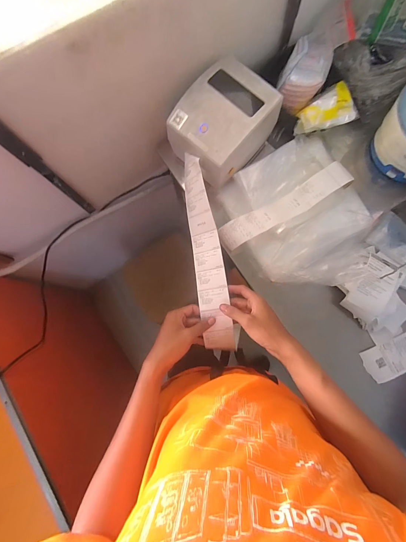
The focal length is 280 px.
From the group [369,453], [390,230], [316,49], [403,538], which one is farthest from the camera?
[390,230]

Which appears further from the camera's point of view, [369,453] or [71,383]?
[71,383]

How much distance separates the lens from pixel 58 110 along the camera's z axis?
59.9cm

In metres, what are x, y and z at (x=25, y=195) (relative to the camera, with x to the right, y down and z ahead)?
(-0.535, -0.228, 0.838)

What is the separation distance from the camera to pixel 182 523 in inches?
9.19

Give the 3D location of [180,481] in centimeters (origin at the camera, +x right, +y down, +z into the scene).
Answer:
(-2.1, 20.0, 27.1)

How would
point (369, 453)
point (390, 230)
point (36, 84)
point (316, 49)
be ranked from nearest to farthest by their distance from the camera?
point (369, 453)
point (36, 84)
point (316, 49)
point (390, 230)

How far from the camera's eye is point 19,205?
0.847m

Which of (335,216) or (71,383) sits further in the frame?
(71,383)

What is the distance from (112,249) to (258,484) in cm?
113.2

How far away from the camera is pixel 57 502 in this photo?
2.107ft

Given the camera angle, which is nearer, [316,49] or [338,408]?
[338,408]

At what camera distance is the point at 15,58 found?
1.410ft

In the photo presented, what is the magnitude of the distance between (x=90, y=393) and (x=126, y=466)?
866mm

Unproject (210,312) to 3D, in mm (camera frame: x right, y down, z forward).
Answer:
(17, 83, 559)

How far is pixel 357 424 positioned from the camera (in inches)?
16.04

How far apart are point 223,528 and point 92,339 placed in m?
1.117

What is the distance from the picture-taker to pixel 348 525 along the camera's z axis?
24.0 centimetres

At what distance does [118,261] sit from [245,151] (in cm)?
84.1

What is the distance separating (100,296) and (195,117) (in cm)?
97.3

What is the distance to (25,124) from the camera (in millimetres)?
566

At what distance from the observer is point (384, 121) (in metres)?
0.681

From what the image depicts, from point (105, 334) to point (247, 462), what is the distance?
1.146 m
